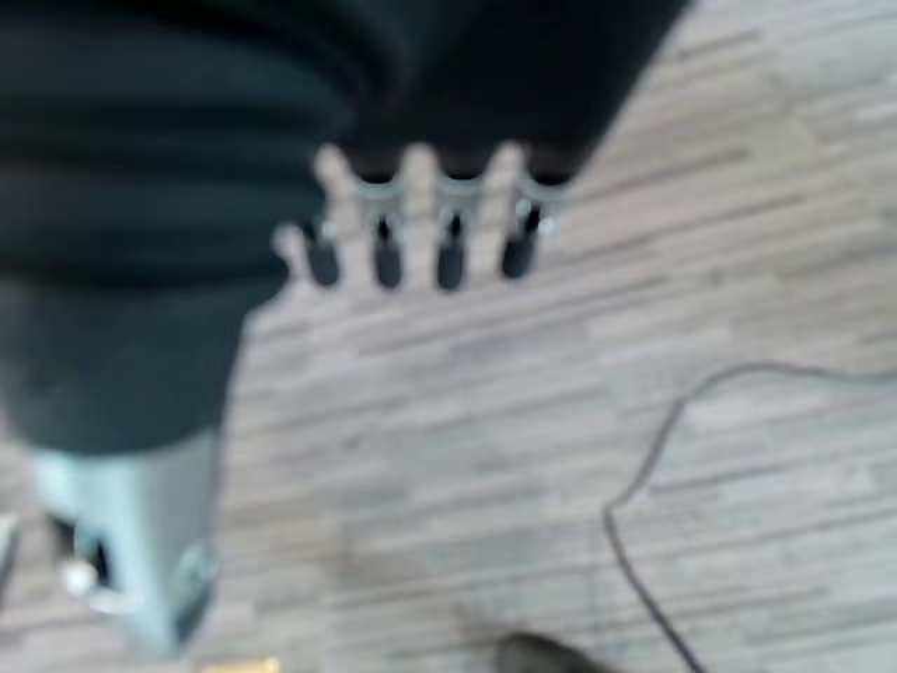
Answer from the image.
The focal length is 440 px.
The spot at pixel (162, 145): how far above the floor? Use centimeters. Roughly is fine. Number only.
60
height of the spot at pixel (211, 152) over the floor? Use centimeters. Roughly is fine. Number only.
59
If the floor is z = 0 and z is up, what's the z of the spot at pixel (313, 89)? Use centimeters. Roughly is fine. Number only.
59
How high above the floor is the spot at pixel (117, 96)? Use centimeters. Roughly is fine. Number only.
60
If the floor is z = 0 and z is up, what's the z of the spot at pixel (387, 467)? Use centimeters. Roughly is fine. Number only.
0
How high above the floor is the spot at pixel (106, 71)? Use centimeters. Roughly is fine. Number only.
61
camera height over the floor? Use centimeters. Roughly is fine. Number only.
63
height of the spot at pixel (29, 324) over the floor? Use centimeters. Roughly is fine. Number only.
59
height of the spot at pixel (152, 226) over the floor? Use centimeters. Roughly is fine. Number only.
59
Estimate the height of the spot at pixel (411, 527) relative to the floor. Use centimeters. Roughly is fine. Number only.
0
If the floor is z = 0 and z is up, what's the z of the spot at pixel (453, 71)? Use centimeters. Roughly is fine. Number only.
58
